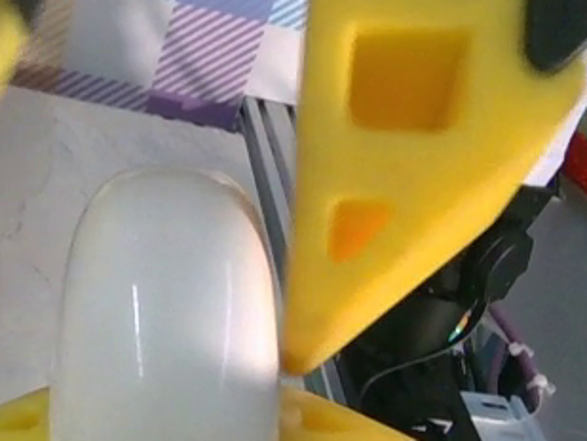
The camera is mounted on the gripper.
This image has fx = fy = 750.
How far would I have to move to get from the spot at pixel (435, 219) to the table located at (42, 175) in a straight line? Report lengths in millimetres. 469mm
I'm trying to figure out if the spot at pixel (194, 265) or the table located at (42, 175) is closer to the camera. Which? The spot at pixel (194, 265)
How far away does the spot at pixel (40, 232) sit from the point where this was shot? Report lengths in millimetres. 451mm
